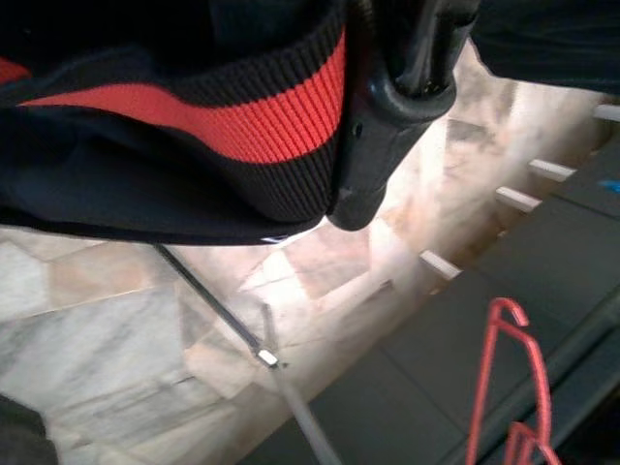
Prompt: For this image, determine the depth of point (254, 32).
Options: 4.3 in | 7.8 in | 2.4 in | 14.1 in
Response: 2.4 in

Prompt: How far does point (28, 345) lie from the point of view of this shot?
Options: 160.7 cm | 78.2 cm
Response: 78.2 cm

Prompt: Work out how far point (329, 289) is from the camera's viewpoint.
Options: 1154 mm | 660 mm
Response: 1154 mm

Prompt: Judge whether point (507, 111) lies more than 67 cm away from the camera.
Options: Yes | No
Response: Yes

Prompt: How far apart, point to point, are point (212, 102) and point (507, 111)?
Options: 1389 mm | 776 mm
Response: 1389 mm

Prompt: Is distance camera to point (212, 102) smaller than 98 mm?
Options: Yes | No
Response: Yes

